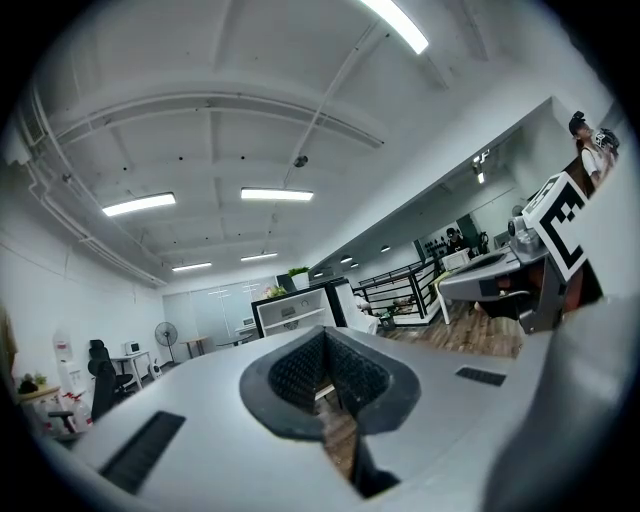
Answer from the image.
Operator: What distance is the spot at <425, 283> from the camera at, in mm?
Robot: 2855
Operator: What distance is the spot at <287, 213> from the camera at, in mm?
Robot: 4258
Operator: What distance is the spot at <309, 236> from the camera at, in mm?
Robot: 5196
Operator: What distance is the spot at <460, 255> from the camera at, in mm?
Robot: 2027
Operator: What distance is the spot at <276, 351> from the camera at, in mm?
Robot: 68
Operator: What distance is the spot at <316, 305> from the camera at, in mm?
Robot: 932
